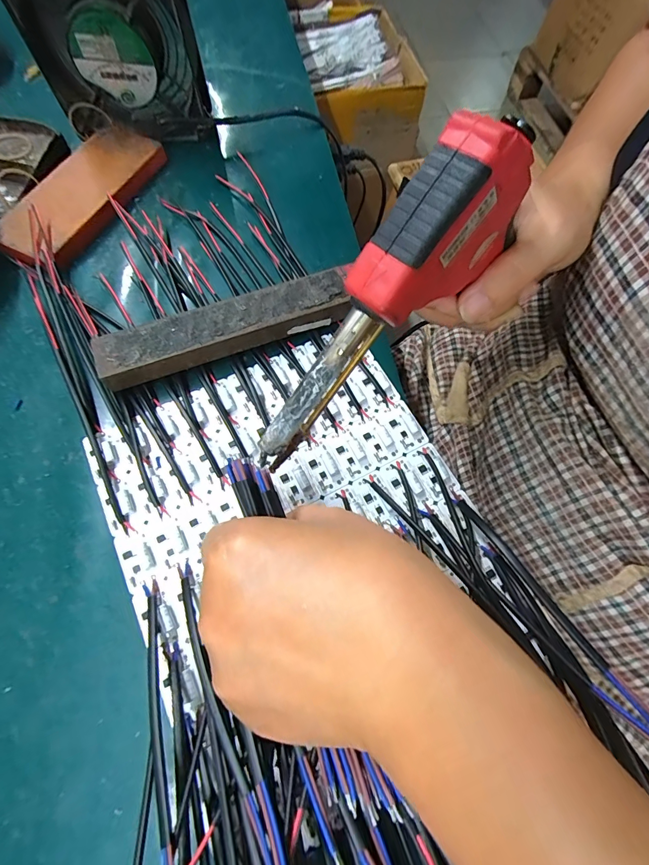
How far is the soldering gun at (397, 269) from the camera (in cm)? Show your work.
Opposite edges: (512, 119), (272, 472)
Actual size ≈ 20.5 cm
Size in the image = √((512 − 272)² + (472 − 119)²) = 427 px
Focal length ≈ 390 px
Depth = focal length × actual size ÷ size in the image = 390 × 20.5 ÷ 427 = 18.7 cm
